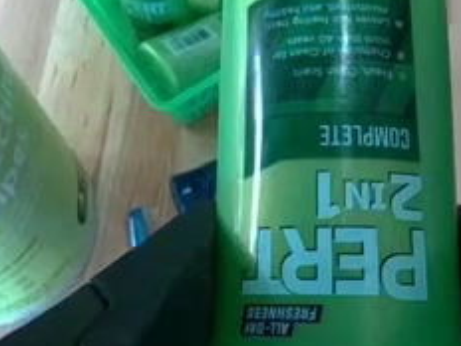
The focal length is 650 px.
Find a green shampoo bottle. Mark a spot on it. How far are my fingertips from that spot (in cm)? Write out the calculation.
Where the fingertips would meet: pixel (331, 245), depth ≈ 11.0 cm
Green shampoo bottle: pixel (316, 148), depth ≈ 9.2 cm
Forward = object depth − fingertip depth = 9.2 − 11.0 = -1.8 cm
Right of the fingertips ≈ -0.4 cm
Down from the fingertips ≈ -1.7 cm
Total distance = √(forward² + right² + down²) = √((-1.8)² + (-0.4)² + (-1.7)²) = 2.5 cm
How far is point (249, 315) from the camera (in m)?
0.090
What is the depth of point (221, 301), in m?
0.093
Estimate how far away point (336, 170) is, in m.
0.091
